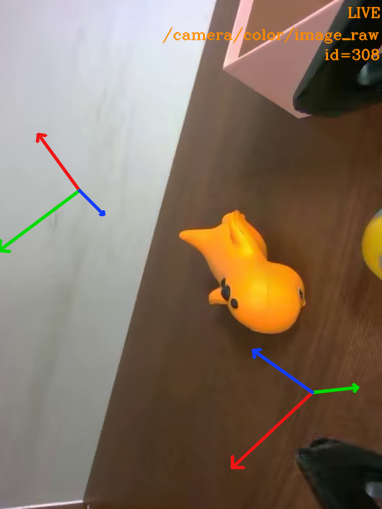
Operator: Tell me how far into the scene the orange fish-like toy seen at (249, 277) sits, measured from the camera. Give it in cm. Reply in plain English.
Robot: Seen from the camera, the orange fish-like toy seen at (249, 277) lies at a depth of 28.7 cm.
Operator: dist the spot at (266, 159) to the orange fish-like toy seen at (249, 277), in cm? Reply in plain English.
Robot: The 3D distance between the spot at (266, 159) and the orange fish-like toy seen at (249, 277) comes to 17.6 cm.
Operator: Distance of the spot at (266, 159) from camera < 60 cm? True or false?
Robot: true
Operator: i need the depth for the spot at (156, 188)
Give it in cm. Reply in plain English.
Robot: The spot at (156, 188) appears at a camera distance of 62.8 cm.
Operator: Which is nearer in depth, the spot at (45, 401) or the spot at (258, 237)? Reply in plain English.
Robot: Looking at the spot at (45, 401) and the spot at (258, 237), what sits nearer the lens is the spot at (258, 237).
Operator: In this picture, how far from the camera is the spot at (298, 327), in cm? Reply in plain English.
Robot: The depth of the spot at (298, 327) is 30.6 cm.
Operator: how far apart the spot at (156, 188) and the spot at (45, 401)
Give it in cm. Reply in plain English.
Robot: The real-world distance between the spot at (156, 188) and the spot at (45, 401) is approximately 42.5 cm.
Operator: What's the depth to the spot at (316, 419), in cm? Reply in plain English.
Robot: The spot at (316, 419) lies at roughly 26.7 cm from the camera.
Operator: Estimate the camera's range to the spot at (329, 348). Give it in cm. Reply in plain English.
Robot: Measured from the camera, the spot at (329, 348) is 27.4 cm away.
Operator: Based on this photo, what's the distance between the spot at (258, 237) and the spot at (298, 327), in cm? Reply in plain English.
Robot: The straight-line distance between the spot at (258, 237) and the spot at (298, 327) is 9.1 cm.
